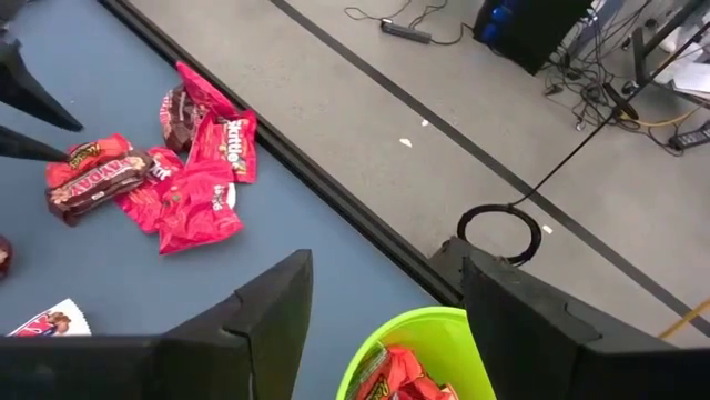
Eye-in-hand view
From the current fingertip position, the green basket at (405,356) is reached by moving 3 cm right, 15 cm down and 12 cm forward.
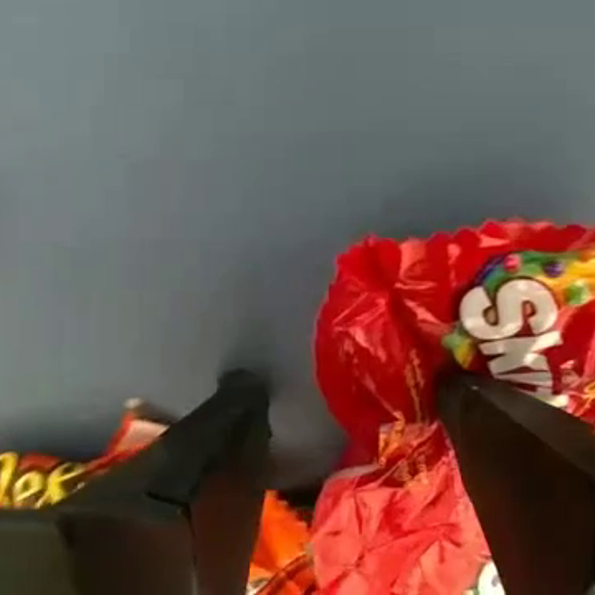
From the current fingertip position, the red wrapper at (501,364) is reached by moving 2 cm right, 2 cm up and 2 cm back.
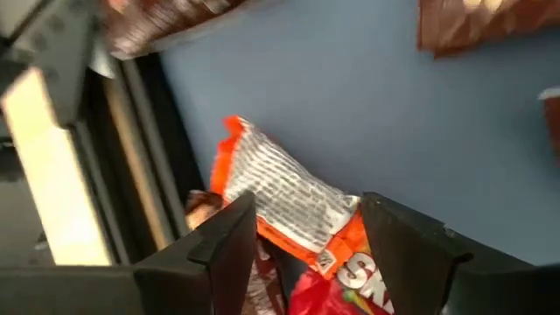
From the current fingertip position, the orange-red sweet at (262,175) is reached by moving 2 cm left, 1 cm up and 0 cm forward.
